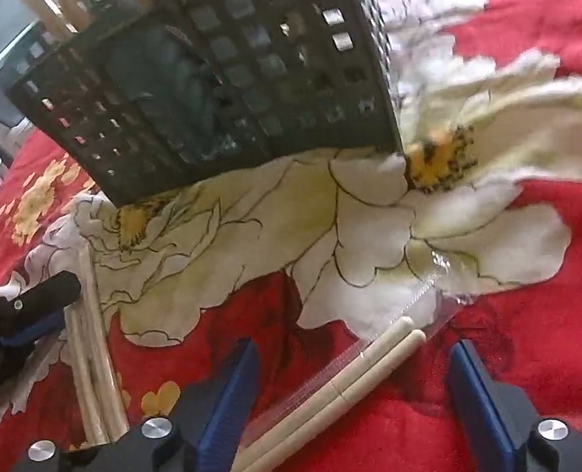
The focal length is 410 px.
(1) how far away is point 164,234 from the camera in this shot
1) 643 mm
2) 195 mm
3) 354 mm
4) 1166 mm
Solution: 2
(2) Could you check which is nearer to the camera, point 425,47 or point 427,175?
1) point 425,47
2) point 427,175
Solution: 2
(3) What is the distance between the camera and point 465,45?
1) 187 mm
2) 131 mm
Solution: 1
